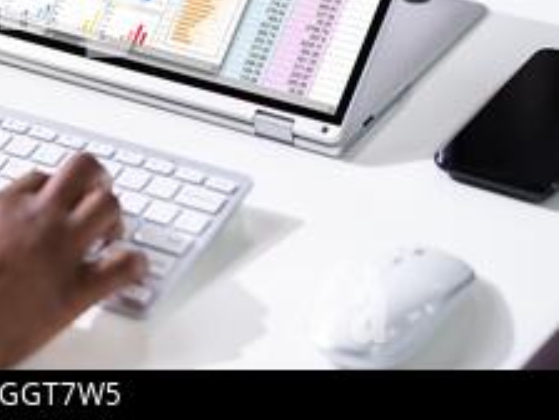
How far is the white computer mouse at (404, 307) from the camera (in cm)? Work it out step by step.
Edge pixels: (319, 302), (461, 301)
True size ≈ 8.4 cm
Apparent size = sqrt((461 - 319)^2 + (302 - 301)^2) = 142 px
Focal length ≈ 2840 px
Depth = focal length * true size / apparent size = 2840 * 8.4 / 142 = 168.0 cm
